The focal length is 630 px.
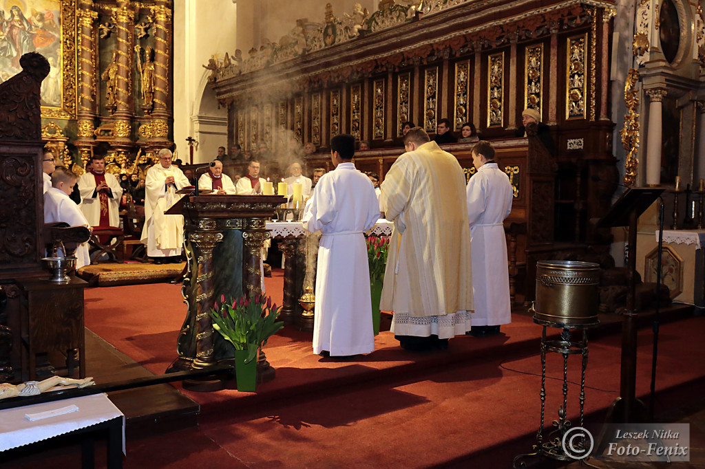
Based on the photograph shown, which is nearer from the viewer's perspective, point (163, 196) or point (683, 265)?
point (683, 265)

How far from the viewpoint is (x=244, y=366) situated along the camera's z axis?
13.2 feet

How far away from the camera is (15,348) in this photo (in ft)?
13.8

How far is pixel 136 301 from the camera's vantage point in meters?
7.51

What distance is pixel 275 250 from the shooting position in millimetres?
11164

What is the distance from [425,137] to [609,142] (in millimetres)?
3911

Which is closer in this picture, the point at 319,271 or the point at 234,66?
the point at 319,271

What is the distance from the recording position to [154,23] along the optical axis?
14992mm

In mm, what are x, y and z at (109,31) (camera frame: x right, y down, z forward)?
(-5706, -4754, 14805)

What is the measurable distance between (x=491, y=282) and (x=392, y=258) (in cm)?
126

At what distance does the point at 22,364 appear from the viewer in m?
4.21

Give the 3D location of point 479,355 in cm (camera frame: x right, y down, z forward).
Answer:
(107, 101, 530)

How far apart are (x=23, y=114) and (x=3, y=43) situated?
11.1 m

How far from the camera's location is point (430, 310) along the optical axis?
4977 millimetres

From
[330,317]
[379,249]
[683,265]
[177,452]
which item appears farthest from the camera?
[683,265]

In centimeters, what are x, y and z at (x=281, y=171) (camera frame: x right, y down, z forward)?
(-143, -128, 1280)

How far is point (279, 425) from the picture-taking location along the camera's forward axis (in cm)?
377

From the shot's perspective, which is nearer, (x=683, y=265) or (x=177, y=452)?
(x=177, y=452)

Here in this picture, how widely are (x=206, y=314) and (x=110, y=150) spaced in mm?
11736

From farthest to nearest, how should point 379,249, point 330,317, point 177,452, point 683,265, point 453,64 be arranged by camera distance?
point 453,64 → point 683,265 → point 379,249 → point 330,317 → point 177,452

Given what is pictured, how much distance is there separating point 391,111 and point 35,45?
8.27 meters

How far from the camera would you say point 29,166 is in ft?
13.8

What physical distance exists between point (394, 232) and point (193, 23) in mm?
12372
